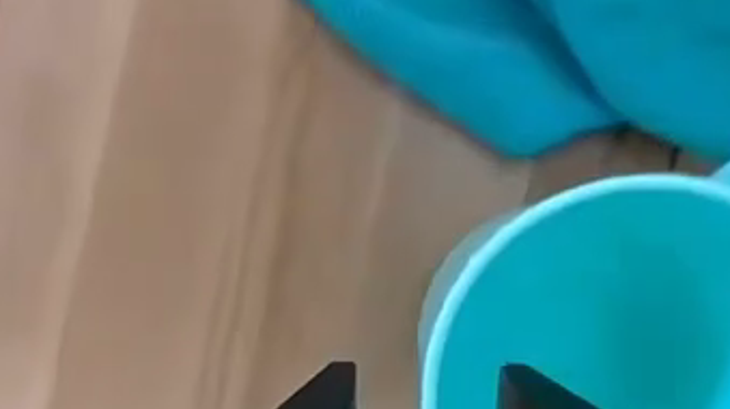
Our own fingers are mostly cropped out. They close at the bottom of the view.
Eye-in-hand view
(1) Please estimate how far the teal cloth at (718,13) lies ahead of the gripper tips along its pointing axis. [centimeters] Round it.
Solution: 10 centimeters
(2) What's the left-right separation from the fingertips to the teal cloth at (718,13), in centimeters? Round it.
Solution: 8 centimeters right
